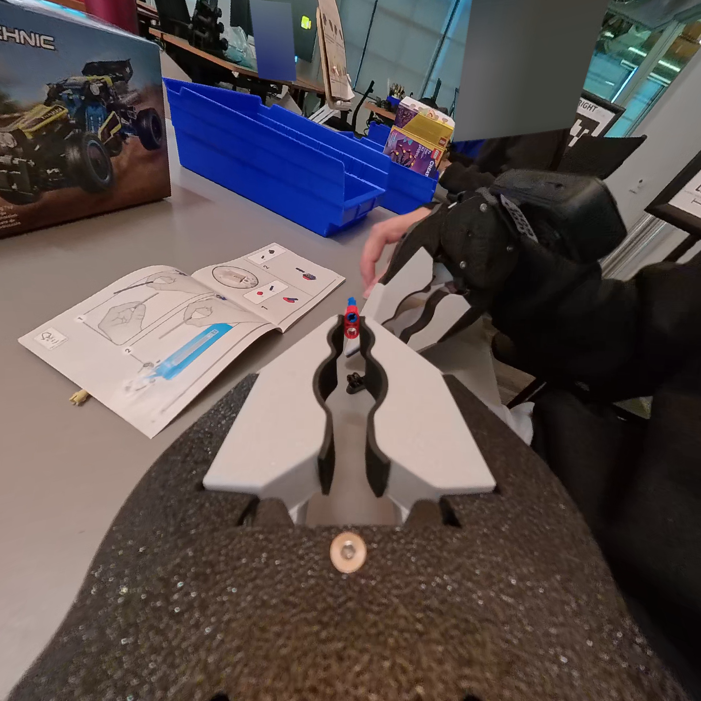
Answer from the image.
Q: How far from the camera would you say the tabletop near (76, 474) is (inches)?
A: around 5.6 inches
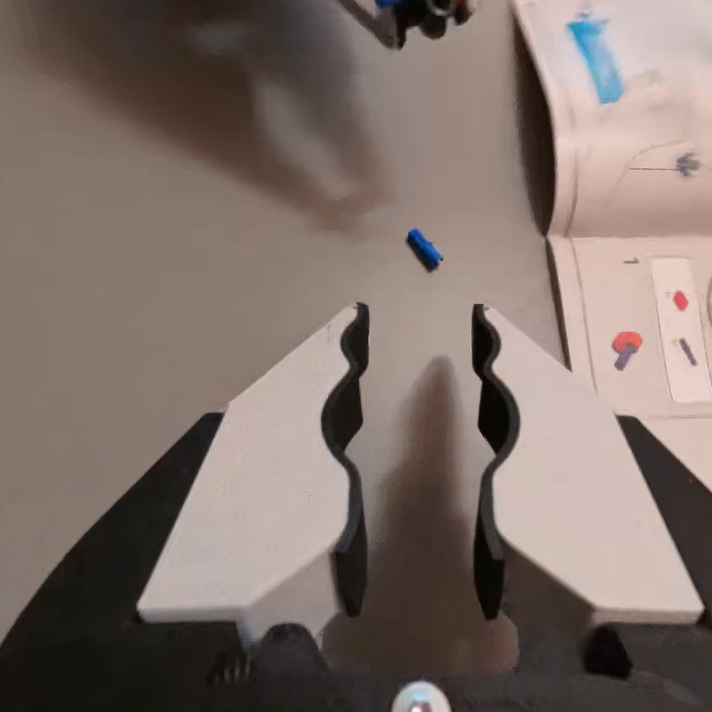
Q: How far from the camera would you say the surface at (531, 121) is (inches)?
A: around 8.0 inches
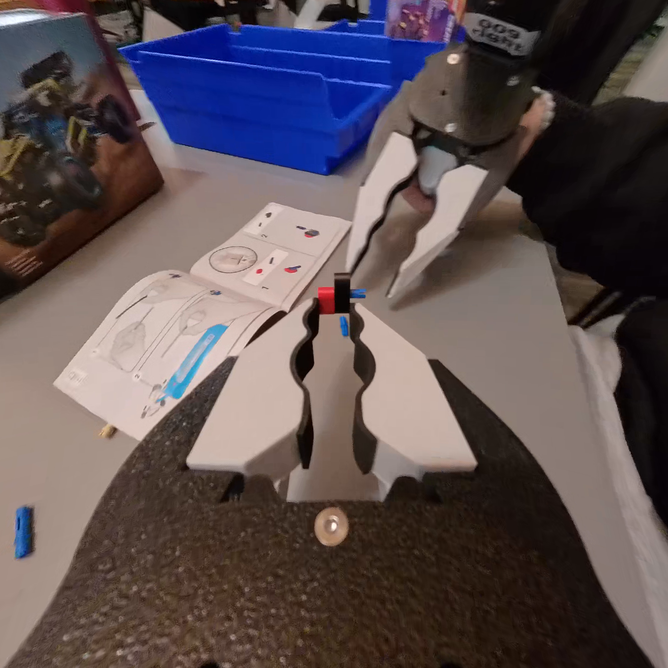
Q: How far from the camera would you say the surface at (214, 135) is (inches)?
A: around 15.2 inches
